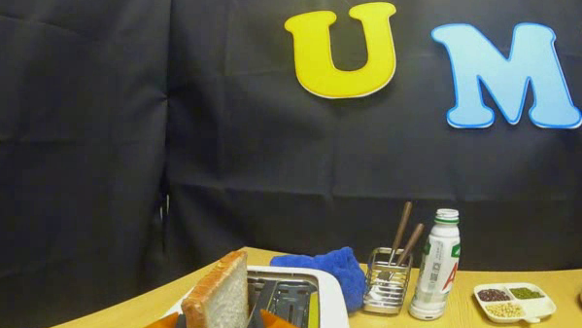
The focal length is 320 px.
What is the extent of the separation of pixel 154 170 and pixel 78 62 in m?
0.47

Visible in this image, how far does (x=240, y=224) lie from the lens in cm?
89.8

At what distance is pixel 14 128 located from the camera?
53.2cm

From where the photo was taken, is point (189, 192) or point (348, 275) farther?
point (189, 192)

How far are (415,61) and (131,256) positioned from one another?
1.03m

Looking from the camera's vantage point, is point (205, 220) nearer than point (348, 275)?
No

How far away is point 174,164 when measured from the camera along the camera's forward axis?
1.01m

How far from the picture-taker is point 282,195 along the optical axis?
2.771 feet

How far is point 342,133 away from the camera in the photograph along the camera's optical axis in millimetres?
784

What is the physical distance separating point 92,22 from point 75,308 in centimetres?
96.8

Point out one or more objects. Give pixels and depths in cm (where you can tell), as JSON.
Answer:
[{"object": "divided dish", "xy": [514, 302]}, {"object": "blue cloth", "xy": [325, 262], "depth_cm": 55.2}, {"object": "wire utensil holder", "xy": [387, 282]}, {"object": "bottle", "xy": [436, 265], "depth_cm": 43.6}]

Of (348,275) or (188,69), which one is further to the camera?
(188,69)

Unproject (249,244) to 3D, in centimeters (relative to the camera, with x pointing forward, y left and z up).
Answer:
(88.8, 11.6, -26.7)

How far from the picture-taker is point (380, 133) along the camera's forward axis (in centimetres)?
74.2

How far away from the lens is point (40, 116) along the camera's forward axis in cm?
59.8

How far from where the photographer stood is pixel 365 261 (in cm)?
74.4

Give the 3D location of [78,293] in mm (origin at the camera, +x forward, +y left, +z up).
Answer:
(677, 584, -417)

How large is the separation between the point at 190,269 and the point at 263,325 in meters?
0.98
